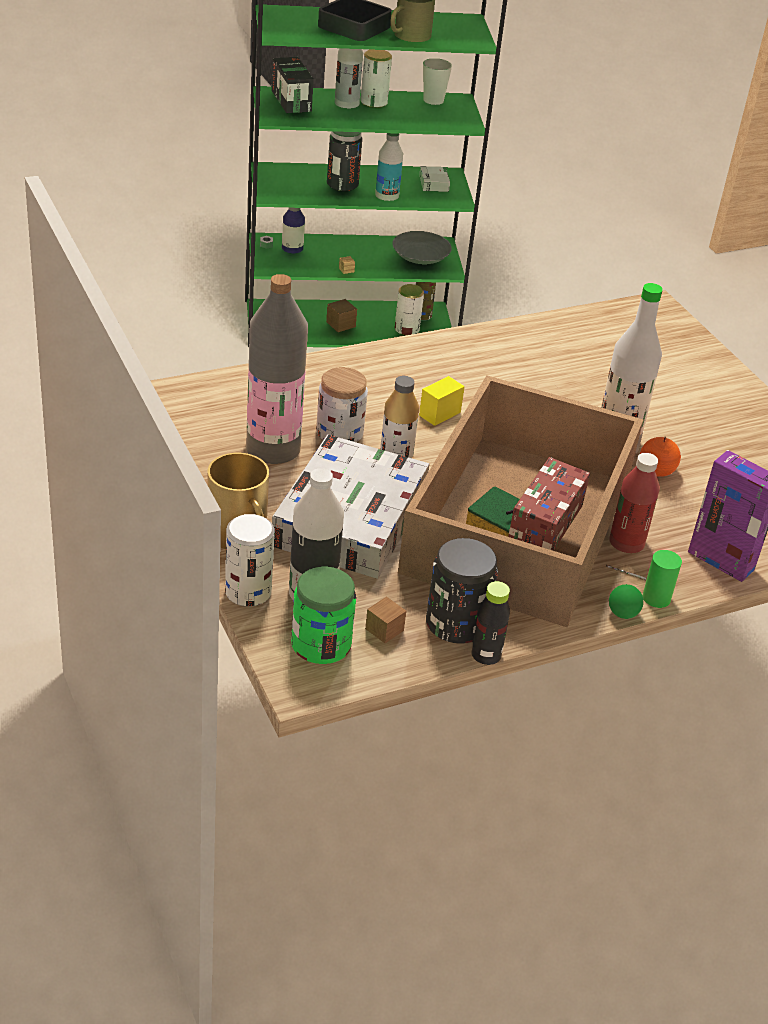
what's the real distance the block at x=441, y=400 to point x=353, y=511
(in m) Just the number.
0.34
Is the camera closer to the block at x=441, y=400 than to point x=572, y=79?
Yes
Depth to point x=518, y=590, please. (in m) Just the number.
2.09
